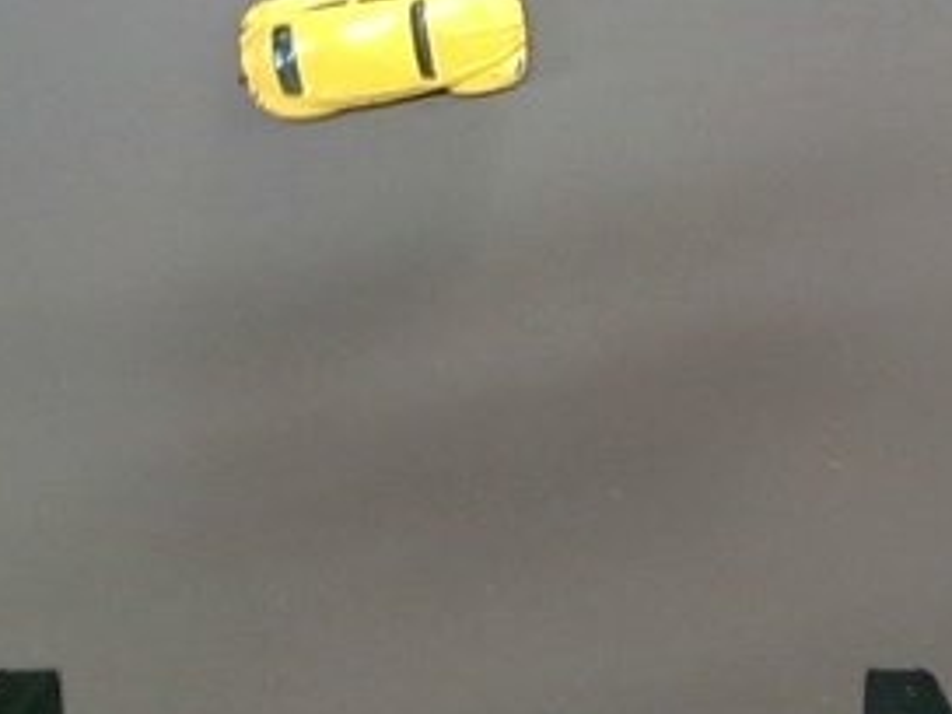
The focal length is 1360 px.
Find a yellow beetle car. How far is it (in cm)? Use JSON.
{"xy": [327, 50], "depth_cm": 48.3}
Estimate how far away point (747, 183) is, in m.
0.535
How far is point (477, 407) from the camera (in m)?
0.548
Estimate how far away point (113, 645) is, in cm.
56.1
